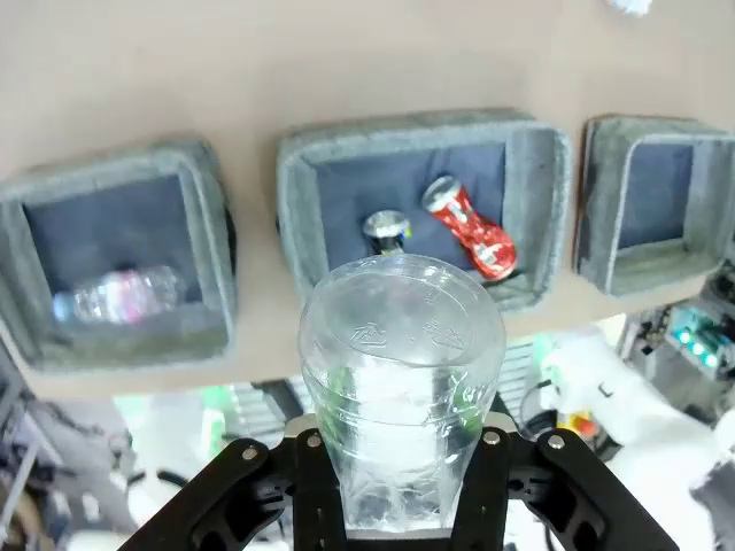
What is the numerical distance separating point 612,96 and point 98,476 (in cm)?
260.1

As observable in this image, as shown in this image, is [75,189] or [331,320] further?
[75,189]

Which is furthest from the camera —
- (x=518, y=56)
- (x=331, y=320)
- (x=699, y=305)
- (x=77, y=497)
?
(x=77, y=497)

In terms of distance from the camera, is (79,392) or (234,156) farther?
(79,392)

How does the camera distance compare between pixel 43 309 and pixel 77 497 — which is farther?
pixel 77 497

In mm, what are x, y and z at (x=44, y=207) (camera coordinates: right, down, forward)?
(-370, -85, 357)

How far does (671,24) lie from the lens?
0.391 meters

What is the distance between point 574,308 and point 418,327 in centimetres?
56.0

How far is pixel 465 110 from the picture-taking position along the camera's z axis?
408 mm

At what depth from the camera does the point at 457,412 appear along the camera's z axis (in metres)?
0.093

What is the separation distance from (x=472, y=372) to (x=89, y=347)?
0.509 m

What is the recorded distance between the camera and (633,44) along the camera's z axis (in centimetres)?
40.2

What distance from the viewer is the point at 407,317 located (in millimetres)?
103

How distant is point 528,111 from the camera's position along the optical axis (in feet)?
1.403

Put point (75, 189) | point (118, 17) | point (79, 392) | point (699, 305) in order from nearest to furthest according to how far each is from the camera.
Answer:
point (118, 17), point (75, 189), point (79, 392), point (699, 305)

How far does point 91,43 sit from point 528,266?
561mm

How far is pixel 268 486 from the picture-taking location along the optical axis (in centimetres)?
10.0

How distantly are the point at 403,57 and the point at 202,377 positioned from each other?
0.456 m

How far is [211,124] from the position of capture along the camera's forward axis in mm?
372

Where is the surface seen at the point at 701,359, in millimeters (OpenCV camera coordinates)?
(1838, 434, 1780)

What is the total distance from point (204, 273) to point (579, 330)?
2.311 ft

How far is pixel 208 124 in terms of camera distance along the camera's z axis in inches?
14.63

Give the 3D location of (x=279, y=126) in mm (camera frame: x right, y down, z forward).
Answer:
(-93, -155, 389)
